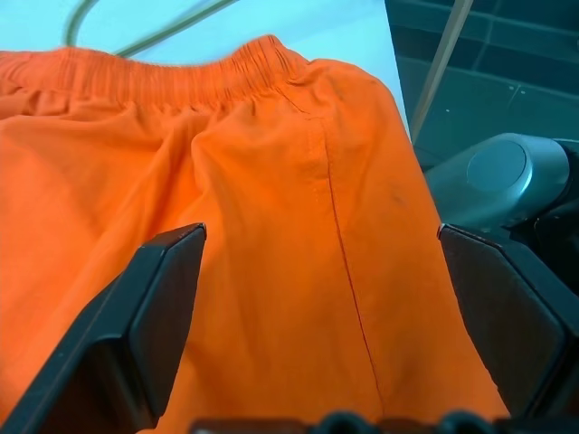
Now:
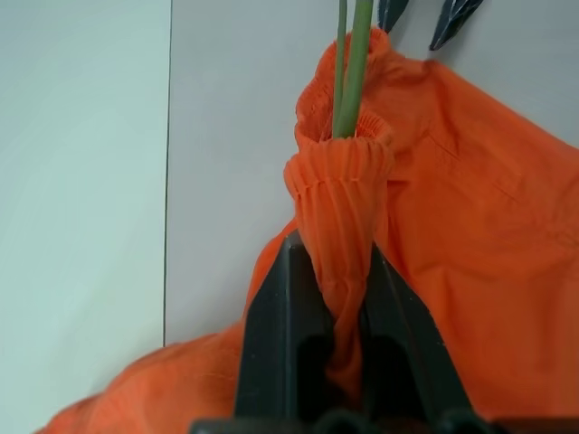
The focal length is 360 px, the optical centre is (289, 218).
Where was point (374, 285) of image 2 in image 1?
on the gripper
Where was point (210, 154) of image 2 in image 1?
out of view
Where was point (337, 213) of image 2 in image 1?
moved
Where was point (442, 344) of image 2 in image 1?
on the gripper
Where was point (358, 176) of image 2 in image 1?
moved
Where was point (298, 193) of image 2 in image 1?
moved
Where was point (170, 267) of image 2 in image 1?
out of view
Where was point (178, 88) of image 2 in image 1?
out of view
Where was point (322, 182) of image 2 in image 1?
moved
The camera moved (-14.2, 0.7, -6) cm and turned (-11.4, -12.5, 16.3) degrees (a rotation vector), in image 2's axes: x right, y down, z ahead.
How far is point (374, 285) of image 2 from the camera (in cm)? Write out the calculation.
In image 1: it moves with the camera, so can't triangulate
Depth ≈ 6.5 cm
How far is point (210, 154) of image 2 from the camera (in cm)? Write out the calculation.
In image 1: out of view, so can't triangulate
Depth ≈ 33.4 cm
